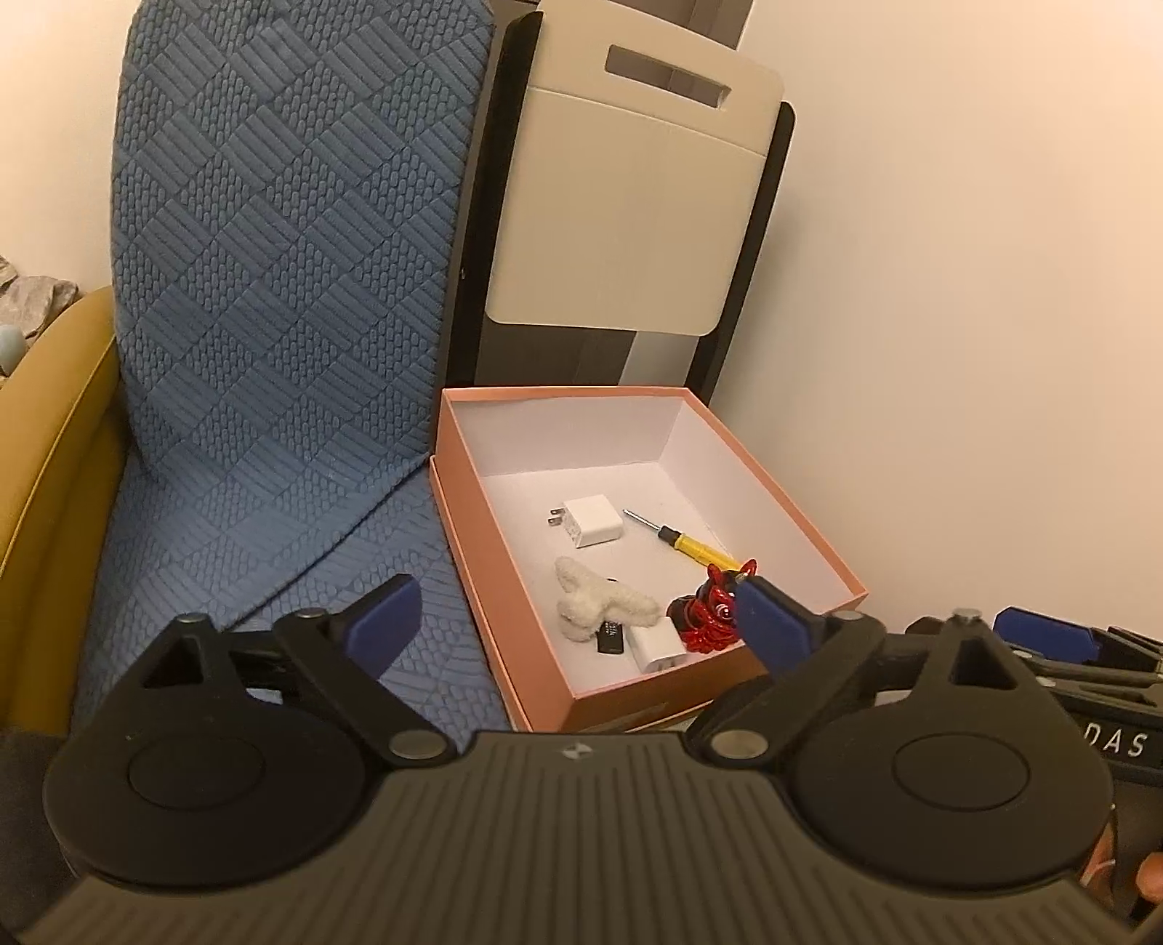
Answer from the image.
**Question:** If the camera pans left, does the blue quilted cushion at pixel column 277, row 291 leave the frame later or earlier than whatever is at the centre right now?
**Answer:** later

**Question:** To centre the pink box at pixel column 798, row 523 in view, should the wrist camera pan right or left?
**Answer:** right

